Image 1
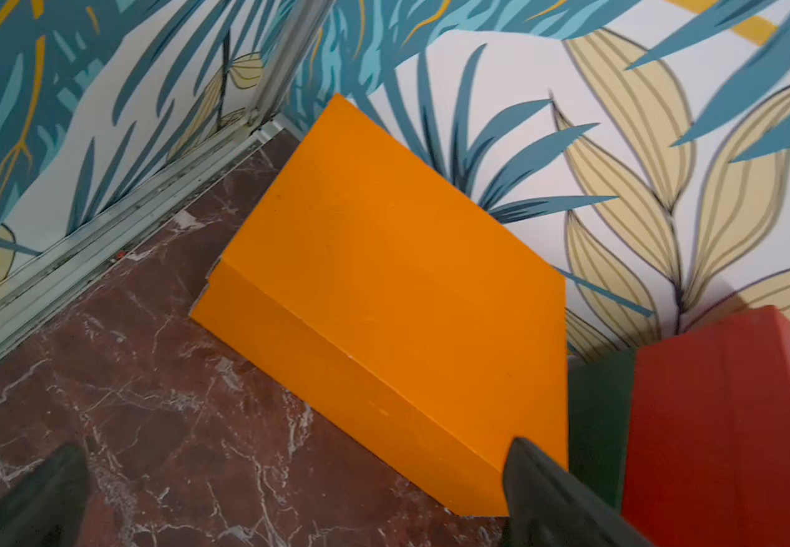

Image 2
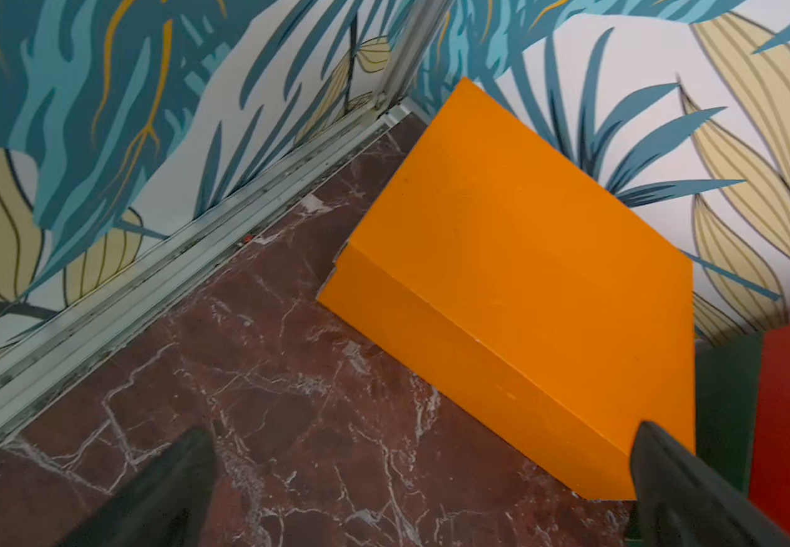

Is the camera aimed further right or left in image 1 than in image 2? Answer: Right
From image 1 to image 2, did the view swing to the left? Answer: Yes
